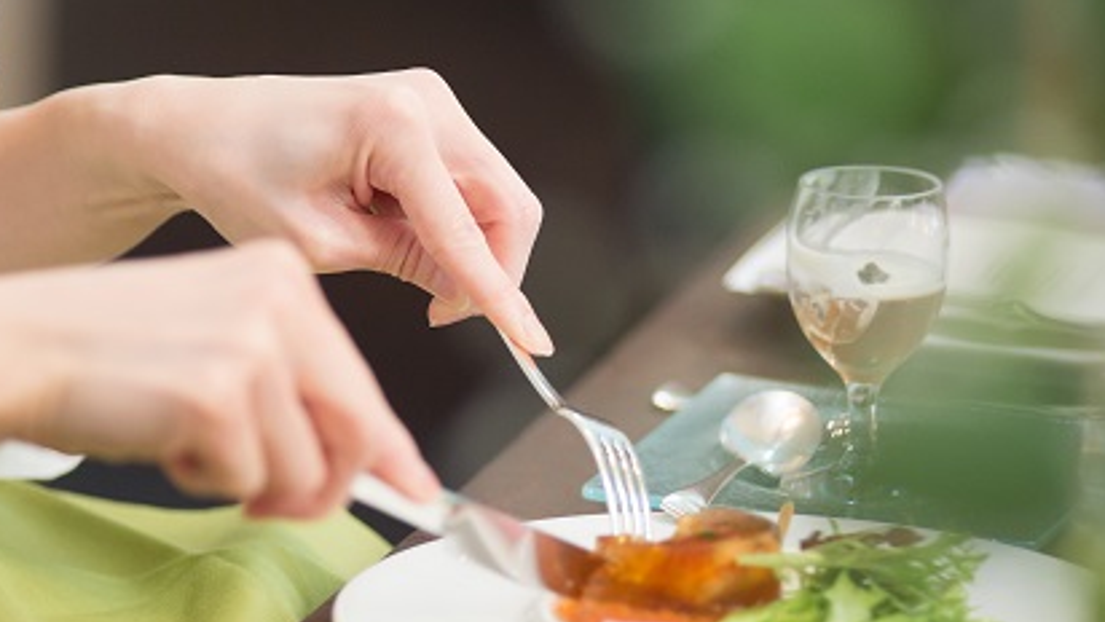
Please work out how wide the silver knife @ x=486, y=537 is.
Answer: ~2 centimetres
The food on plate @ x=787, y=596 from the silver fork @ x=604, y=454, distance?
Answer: ~19 centimetres
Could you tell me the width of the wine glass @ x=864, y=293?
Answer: ~7 centimetres
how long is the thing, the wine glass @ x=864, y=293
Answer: ~15 centimetres
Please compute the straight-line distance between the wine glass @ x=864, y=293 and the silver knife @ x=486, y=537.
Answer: ~30 centimetres
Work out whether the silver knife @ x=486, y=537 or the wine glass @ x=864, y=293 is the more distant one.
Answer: the wine glass
